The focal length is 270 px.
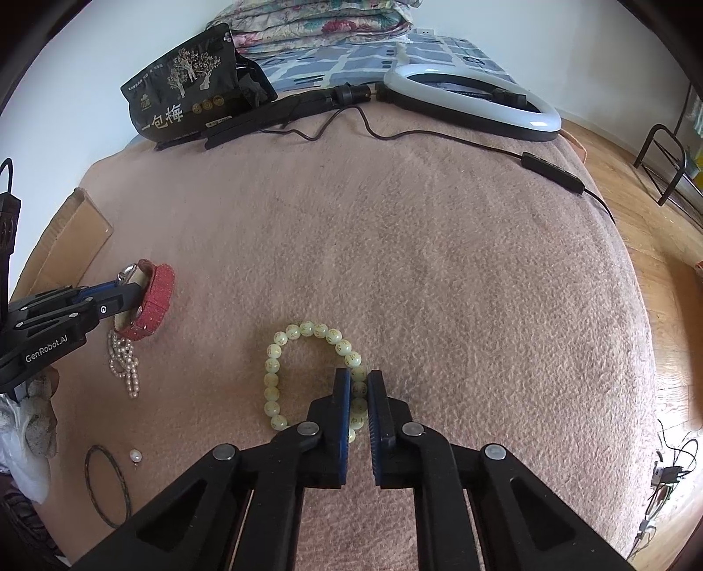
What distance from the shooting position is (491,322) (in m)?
0.132

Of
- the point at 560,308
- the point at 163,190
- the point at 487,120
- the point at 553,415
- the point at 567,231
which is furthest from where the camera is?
the point at 163,190

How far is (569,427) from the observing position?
0.326ft

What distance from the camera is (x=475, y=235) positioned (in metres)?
0.158

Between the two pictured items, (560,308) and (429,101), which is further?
(429,101)

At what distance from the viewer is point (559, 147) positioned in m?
0.211

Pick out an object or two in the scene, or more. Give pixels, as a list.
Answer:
- thin dark bangle (107, 484)
- single loose pearl (135, 457)
- pale green bead bracelet (299, 373)

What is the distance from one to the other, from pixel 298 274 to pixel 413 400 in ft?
0.313

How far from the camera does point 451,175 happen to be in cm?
18.7

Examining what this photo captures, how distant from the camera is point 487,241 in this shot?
155 mm

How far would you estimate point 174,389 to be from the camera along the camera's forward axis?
0.133m

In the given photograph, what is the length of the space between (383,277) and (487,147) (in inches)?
7.24

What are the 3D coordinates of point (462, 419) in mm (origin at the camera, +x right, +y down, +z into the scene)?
(51, 54, 113)

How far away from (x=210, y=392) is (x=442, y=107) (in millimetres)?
319

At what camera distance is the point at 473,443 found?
0.350 feet

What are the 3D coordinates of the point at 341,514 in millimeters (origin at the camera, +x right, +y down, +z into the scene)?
(-6, 98, 99)

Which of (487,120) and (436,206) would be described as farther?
(487,120)

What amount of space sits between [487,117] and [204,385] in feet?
1.081
